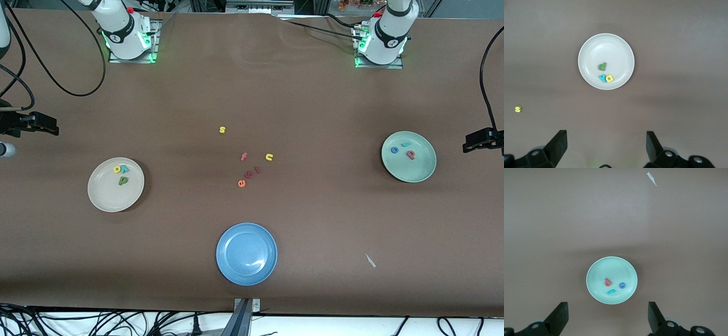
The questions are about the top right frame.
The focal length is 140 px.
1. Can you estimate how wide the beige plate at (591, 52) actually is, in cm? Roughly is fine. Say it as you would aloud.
twenty centimetres
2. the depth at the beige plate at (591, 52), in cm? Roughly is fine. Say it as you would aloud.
forty-eight centimetres
